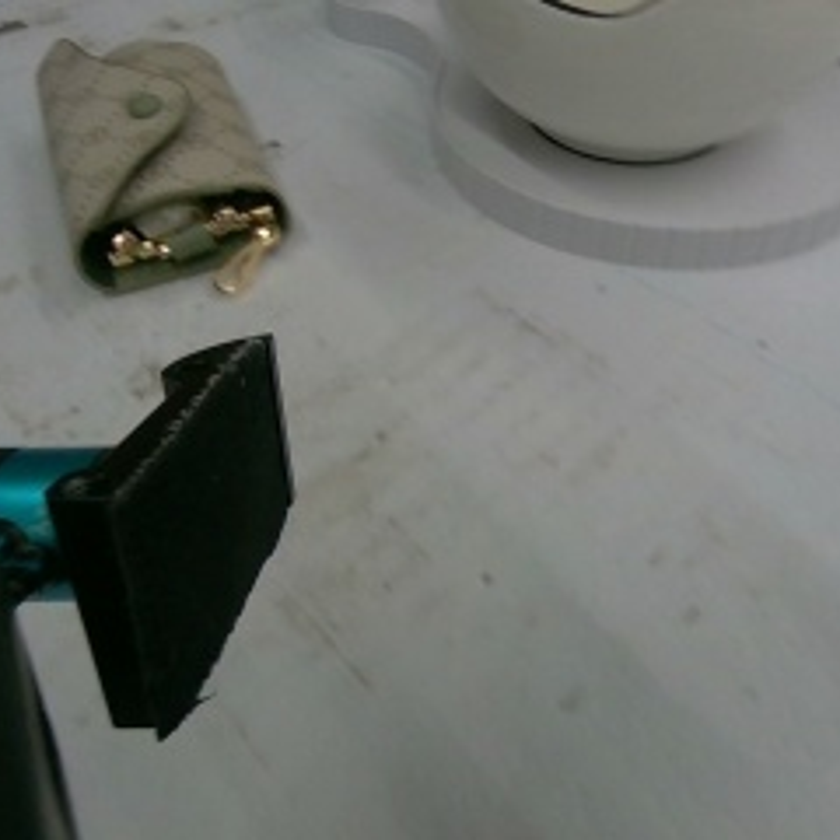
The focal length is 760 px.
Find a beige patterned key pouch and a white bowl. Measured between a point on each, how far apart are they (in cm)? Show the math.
Beige patterned key pouch: at (176, 211), depth: about 22.0 cm
White bowl: at (645, 78), depth: about 20.0 cm
Difference in the image plane: about 13.6 cm
Depth difference = 22.0 - 20.0 = 2.0 cm
Total distance = sqrt(difference in the image plane^2 + depth difference^2) = sqrt(13.6^2 + 2.0^2) = 13.7 cm
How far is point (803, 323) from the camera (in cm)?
22.0
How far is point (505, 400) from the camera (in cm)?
19.9
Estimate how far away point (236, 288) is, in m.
0.224
